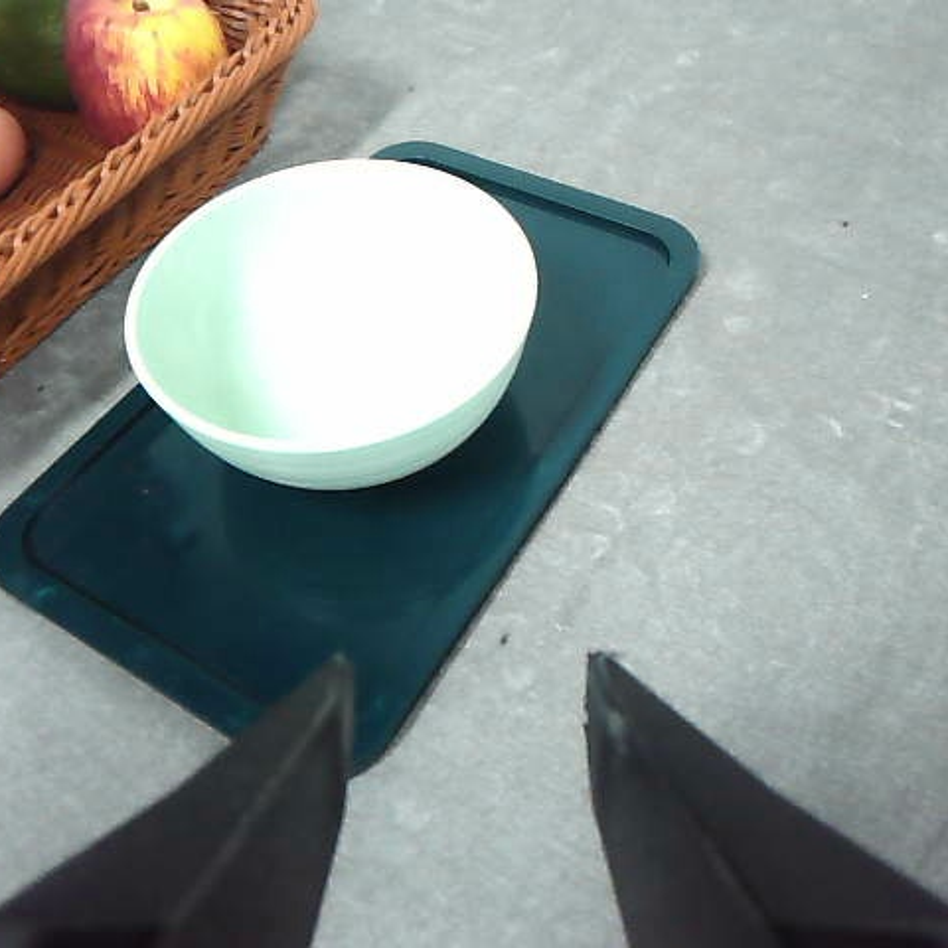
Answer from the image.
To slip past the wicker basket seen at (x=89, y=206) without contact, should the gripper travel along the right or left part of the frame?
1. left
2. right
2
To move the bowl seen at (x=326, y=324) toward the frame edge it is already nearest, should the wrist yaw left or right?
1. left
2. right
2
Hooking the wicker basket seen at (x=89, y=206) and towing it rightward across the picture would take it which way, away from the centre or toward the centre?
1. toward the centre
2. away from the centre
1
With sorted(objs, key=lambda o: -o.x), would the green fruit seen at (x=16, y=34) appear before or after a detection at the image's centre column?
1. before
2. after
2
